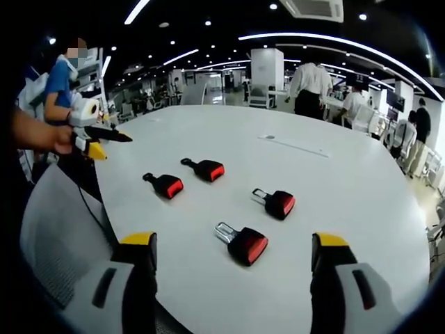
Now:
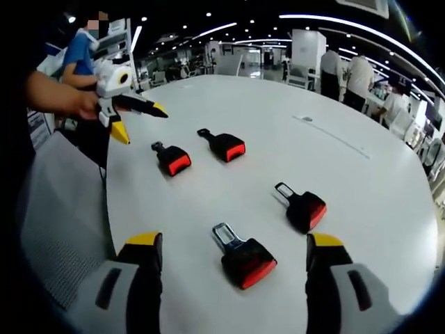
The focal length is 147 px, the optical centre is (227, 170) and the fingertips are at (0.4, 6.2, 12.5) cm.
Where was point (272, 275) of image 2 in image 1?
[267, 251]
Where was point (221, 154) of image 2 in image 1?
[206, 176]
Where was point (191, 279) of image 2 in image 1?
[206, 267]
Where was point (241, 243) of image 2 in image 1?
[238, 232]
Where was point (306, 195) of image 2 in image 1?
[276, 193]
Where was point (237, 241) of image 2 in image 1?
[235, 231]
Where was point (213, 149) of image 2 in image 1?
[198, 173]
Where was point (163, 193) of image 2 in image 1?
[165, 211]
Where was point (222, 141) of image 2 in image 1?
[204, 166]
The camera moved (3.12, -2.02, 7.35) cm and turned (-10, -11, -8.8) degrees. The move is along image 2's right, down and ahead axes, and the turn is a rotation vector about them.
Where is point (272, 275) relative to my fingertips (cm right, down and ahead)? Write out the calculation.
Same point in image 1: (267, 251)
Lens distortion: too large to triangulate
Estimated depth ~ 13.4 cm
Right of the camera ~ 5.3 cm
Down from the camera ~ 12.4 cm
Offset = (right, down, depth) - fingertips = (5.3, 12.4, 13.4) - (0.4, 6.2, 12.5) = (4.9, 6.2, 0.9) cm
Between the fingers? no
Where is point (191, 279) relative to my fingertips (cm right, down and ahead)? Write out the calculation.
Same point in image 1: (206, 267)
Lens distortion: too large to triangulate
Estimated depth ~ 13.5 cm
Right of the camera ~ -4.3 cm
Down from the camera ~ 12.9 cm
Offset = (right, down, depth) - fingertips = (-4.3, 12.9, 13.5) - (0.4, 6.2, 12.5) = (-4.7, 6.7, 1.0) cm
Between the fingers? no
